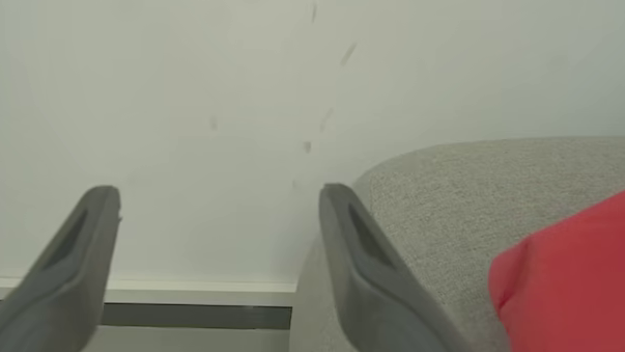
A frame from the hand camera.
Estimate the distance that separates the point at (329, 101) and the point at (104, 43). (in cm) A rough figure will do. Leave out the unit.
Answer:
20
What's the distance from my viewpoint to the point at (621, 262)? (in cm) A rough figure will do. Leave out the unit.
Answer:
17
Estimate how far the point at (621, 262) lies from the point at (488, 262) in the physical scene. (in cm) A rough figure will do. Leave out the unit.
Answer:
7
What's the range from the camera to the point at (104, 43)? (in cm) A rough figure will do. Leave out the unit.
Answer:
41
